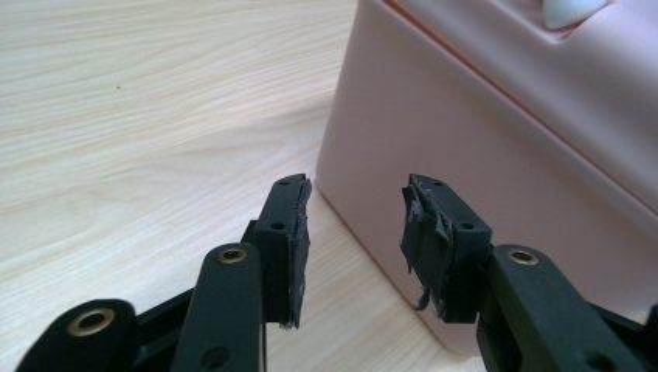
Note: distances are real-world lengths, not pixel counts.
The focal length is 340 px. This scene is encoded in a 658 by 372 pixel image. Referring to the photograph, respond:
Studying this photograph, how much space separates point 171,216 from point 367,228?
11.1 centimetres

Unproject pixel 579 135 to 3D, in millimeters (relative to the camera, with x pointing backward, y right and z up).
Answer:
(-92, 69, 14)

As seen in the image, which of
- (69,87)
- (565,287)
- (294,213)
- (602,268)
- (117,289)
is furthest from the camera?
(69,87)

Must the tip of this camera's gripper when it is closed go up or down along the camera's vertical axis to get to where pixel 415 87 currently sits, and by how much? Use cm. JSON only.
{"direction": "up", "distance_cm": 4.5}

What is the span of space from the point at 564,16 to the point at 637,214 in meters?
0.057

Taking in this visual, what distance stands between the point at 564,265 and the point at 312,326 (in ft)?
0.374

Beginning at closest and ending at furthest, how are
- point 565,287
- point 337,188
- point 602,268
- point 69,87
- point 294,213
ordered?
point 565,287 → point 294,213 → point 602,268 → point 337,188 → point 69,87

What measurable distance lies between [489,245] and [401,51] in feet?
0.269

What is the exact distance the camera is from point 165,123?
230mm

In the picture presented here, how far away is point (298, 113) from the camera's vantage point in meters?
0.265

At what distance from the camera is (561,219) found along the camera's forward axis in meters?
0.108

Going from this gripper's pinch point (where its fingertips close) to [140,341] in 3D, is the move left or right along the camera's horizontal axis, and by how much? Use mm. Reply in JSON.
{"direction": "left", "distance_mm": 43}

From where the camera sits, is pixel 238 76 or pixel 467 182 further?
pixel 238 76

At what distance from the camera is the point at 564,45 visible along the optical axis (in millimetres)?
89

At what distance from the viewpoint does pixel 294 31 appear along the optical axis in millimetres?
338

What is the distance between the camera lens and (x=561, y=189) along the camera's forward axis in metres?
0.104

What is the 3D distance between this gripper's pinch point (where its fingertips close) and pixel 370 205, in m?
0.068

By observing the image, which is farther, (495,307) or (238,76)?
(238,76)

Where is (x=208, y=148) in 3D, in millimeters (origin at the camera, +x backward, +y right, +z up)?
(-226, -81, 26)

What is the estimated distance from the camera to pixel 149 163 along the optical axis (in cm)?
20.9

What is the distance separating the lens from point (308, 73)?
30.0 cm

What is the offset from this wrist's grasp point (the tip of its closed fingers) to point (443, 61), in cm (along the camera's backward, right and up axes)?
(-0.1, 2.9, 5.0)

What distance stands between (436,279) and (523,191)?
0.182 ft

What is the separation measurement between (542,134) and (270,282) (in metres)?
0.089

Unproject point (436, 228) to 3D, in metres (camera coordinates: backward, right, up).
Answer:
(-0.083, 0.026, -0.010)

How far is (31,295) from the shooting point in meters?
0.153

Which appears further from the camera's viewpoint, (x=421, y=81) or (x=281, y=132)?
(x=281, y=132)
